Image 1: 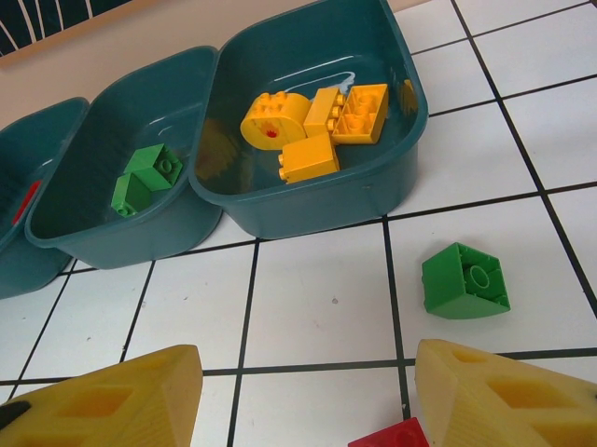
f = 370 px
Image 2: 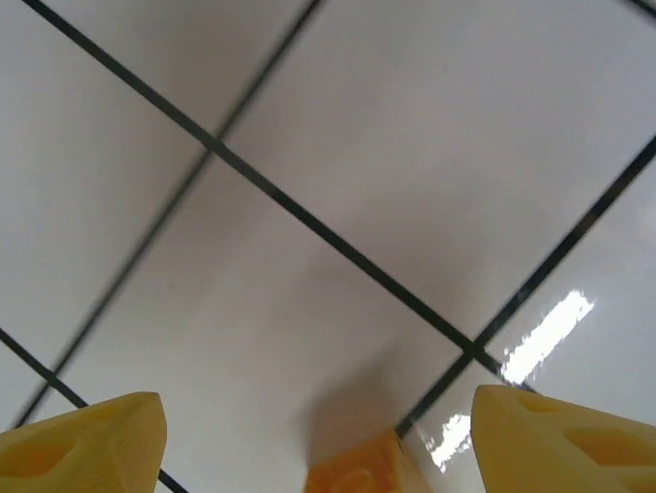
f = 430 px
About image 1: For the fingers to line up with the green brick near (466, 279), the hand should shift 3 in to the right.
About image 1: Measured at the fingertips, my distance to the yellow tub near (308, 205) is 6 in.
